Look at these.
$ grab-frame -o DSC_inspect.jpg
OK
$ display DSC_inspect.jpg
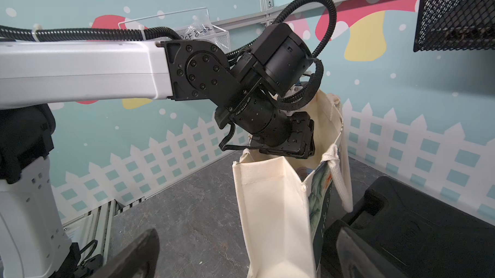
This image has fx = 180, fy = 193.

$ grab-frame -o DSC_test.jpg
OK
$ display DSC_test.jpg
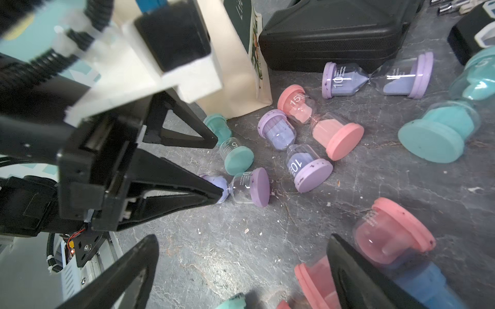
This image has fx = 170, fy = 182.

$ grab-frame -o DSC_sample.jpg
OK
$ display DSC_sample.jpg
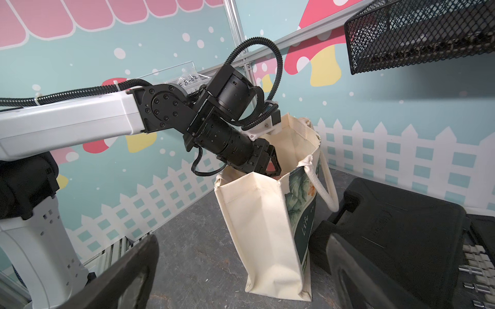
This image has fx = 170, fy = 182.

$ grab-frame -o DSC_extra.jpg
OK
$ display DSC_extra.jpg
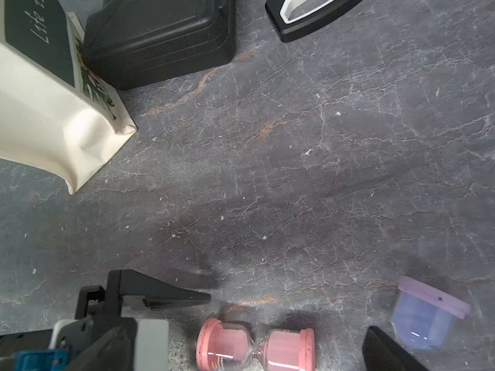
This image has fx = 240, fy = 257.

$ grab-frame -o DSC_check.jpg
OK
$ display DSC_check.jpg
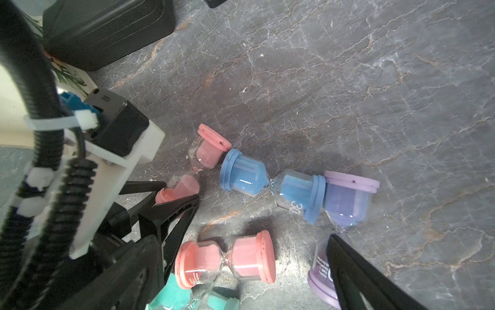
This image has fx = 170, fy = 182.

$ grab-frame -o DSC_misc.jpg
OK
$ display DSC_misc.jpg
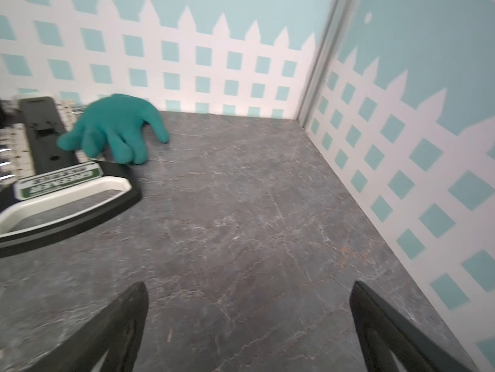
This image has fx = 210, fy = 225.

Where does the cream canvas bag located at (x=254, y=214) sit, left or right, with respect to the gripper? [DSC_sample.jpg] right
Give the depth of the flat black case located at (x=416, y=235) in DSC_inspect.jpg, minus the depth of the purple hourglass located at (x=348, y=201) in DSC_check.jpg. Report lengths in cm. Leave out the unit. 15.6
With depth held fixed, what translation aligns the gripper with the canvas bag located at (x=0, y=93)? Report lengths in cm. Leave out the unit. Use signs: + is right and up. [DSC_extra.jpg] (-24.8, 7.7)
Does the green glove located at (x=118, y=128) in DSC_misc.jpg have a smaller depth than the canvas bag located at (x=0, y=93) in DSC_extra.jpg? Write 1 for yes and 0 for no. 0
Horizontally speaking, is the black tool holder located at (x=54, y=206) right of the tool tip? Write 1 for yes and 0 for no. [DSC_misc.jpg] 0
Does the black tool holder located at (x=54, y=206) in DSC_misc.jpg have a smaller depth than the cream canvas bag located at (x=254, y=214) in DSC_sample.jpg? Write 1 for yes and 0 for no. 1
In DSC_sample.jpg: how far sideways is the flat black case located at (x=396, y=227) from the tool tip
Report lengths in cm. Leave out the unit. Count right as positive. 28.4
